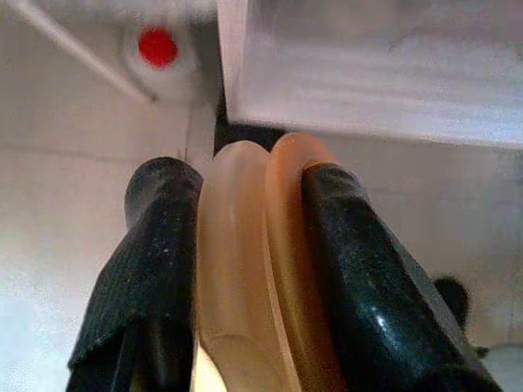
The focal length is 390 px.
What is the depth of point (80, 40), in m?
0.404
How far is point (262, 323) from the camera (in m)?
0.065
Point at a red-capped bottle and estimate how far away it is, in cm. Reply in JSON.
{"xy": [159, 46], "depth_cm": 47.1}
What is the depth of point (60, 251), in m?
0.697
